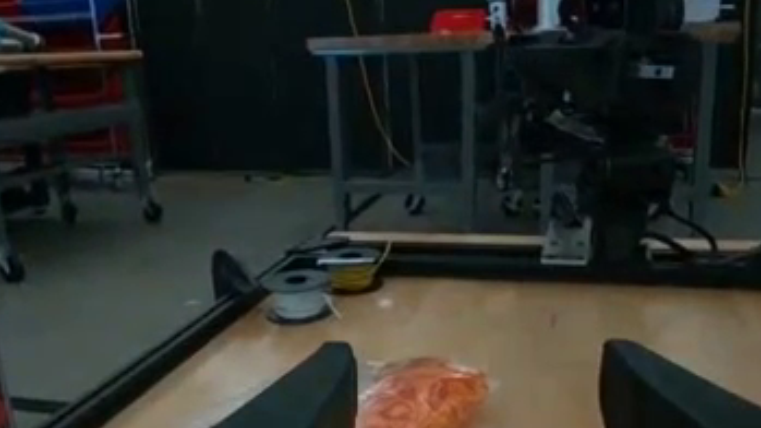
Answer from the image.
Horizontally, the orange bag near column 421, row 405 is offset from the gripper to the left.
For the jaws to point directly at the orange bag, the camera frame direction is down.
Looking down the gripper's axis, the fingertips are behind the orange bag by 30.5 cm.
